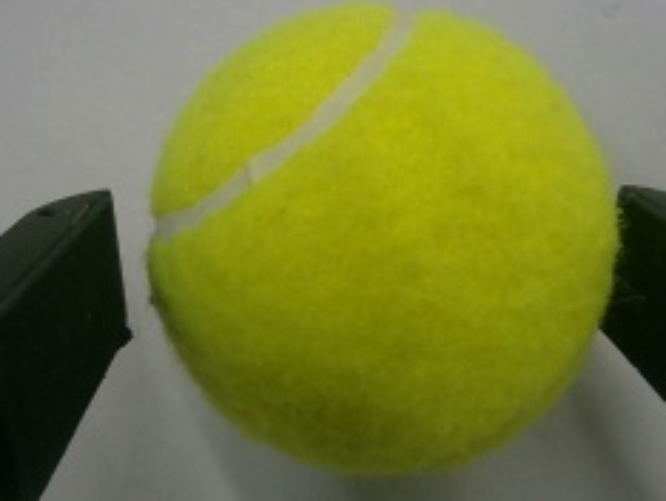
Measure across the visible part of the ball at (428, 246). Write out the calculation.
Physical size: about 5.9 cm
Endpoints: (155, 212), (610, 269)
Apparent size = sqrt((610 - 155)^2 + (269 - 212)^2) = 459 px
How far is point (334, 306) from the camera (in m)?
0.069
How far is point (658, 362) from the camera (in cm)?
8.6
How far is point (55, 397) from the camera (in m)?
0.077
